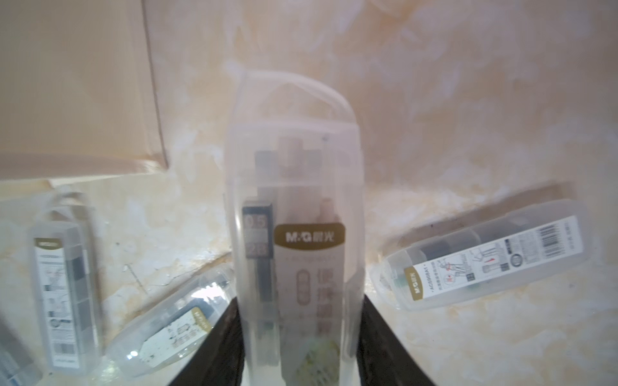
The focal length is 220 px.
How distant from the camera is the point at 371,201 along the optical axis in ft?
0.560

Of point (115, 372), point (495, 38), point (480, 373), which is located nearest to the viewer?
point (495, 38)

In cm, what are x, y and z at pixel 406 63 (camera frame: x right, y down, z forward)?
(7.5, -8.3, 15.5)

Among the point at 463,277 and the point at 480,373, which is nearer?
the point at 463,277

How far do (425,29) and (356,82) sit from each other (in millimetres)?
57

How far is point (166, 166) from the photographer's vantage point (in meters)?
0.176

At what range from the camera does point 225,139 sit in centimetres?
17.0

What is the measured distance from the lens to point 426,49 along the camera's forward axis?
15.3cm

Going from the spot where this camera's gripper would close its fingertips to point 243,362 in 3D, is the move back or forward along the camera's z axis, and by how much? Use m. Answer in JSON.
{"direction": "back", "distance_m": 0.030}

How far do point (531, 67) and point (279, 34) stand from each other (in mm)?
178

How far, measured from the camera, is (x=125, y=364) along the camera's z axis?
19.4 cm

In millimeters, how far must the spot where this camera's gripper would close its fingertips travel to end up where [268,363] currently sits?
23

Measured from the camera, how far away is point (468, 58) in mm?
152

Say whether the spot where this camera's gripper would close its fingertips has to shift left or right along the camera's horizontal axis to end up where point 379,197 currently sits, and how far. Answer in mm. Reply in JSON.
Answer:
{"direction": "right", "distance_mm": 60}

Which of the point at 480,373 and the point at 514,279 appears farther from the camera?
the point at 480,373

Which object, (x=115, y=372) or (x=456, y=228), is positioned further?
(x=115, y=372)

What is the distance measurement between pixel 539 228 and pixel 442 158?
3.10 inches

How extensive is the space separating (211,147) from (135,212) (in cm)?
8.7

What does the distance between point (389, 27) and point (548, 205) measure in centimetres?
16.9

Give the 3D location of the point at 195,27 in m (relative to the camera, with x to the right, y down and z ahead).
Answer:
(-0.080, -0.111, 0.161)

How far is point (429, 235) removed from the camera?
0.563 ft

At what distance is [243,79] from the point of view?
0.163 metres

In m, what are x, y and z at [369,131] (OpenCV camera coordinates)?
(0.050, -0.040, 0.163)

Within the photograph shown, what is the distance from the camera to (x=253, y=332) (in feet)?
0.249

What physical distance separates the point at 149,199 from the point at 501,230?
275 millimetres

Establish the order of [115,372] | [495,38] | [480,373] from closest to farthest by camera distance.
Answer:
[495,38] < [480,373] < [115,372]

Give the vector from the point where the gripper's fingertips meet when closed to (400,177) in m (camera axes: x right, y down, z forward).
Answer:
(0.075, -0.058, 0.071)
